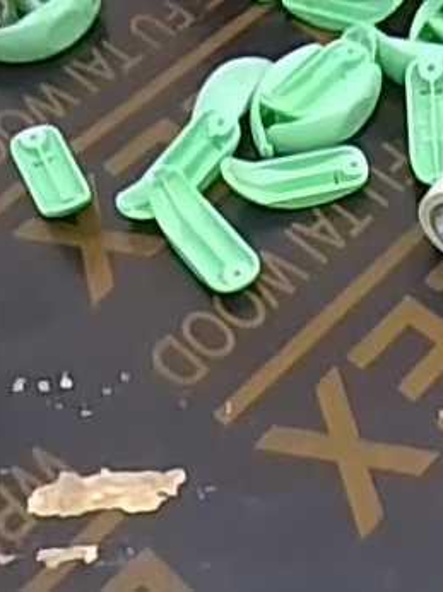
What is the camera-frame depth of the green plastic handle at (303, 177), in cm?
29.6
